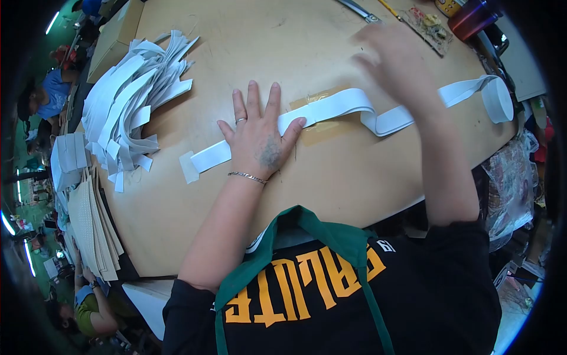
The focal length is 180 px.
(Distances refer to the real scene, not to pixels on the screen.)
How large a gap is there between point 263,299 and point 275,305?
0.01m

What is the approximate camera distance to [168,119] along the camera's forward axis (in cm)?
28.6

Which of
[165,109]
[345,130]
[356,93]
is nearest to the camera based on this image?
[356,93]

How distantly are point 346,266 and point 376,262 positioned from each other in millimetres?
36

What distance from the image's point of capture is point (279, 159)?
246 mm

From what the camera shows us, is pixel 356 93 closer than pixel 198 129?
Yes

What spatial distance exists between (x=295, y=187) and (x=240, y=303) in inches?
7.05

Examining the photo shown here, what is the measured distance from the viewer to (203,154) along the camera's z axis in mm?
281

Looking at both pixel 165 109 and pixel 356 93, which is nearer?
pixel 356 93

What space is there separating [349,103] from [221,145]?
0.20 m

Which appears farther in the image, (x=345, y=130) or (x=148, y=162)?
(x=148, y=162)

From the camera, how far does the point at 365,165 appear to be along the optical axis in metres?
0.26

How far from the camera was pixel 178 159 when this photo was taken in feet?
0.98

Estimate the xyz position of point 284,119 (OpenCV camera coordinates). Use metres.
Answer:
(0.005, -0.093, 0.263)

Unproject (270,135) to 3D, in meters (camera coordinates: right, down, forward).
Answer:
(-0.016, -0.061, 0.242)

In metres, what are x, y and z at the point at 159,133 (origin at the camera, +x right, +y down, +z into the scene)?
(-0.243, -0.095, 0.293)

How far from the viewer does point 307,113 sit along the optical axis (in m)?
0.25

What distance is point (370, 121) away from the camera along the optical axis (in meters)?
0.22

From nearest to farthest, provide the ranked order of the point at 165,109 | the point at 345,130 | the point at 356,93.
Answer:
the point at 356,93, the point at 345,130, the point at 165,109

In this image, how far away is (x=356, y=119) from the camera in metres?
0.25

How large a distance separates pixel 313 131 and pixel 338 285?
0.21 meters

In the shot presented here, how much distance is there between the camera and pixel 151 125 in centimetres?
29.3

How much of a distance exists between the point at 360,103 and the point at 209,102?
23.9cm
